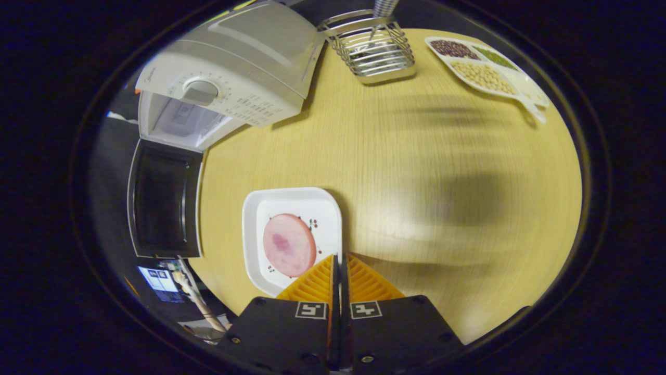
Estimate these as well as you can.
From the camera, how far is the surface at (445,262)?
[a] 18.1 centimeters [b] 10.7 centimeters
[b]
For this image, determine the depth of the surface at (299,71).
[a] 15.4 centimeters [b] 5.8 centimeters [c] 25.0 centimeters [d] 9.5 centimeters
[a]
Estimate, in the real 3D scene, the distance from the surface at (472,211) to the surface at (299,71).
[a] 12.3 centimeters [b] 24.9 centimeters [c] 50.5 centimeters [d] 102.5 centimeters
[b]
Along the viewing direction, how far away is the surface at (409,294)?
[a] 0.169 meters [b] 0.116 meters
[b]
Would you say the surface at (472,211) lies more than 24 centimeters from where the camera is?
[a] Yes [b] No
[b]
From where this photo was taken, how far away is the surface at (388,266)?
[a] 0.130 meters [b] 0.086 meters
[a]
